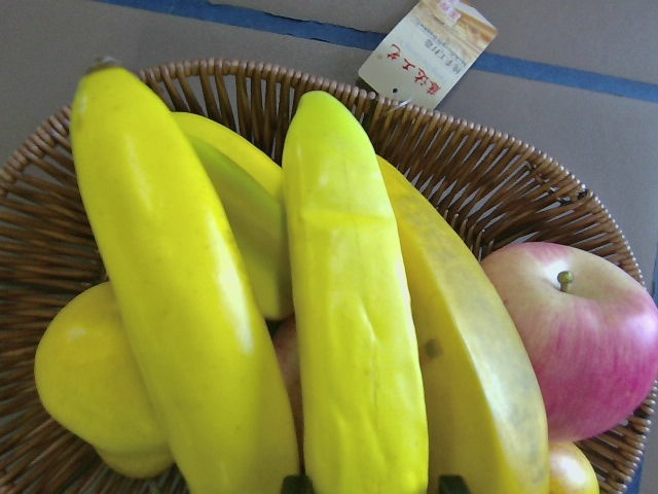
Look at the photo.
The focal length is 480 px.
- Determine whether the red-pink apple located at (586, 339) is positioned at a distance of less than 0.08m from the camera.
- No.
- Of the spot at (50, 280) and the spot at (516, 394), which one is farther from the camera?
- The spot at (50, 280).
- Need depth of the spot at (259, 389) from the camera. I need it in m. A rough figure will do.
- The depth is 0.14m.
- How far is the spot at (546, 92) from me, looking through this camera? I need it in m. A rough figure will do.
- It's 0.26m away.
